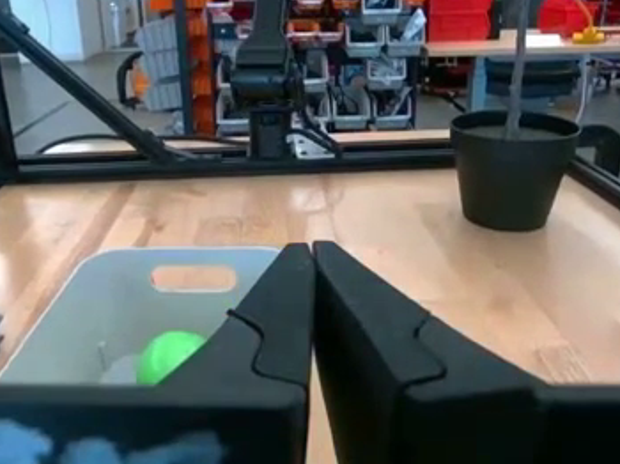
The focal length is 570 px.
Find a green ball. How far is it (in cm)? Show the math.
Location: (172, 348)
Opposite edges: (136, 378), (189, 333)
Apparent span = √((189 − 136)² + (378 − 333)²) = 70 px
Real span ≈ 3.9 cm
Depth = focal length × real span ÷ apparent span = 570 × 3.9 ÷ 70 = 31.8 cm
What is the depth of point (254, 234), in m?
0.581
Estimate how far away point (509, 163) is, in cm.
52.6
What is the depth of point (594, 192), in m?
0.643
